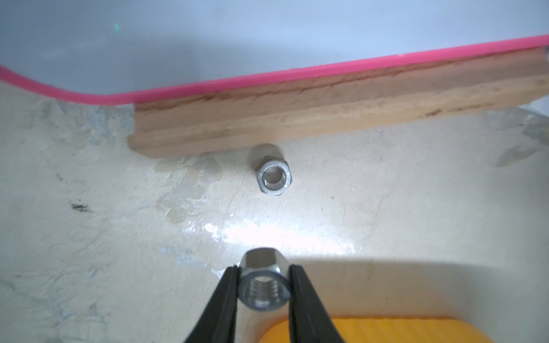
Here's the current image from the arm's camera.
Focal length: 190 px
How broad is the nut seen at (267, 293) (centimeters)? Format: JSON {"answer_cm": 2.1}
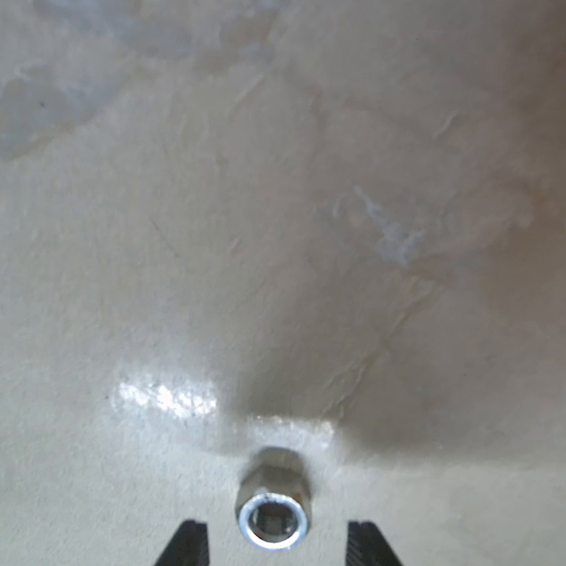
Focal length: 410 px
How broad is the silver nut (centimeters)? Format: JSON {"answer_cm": 1.9}
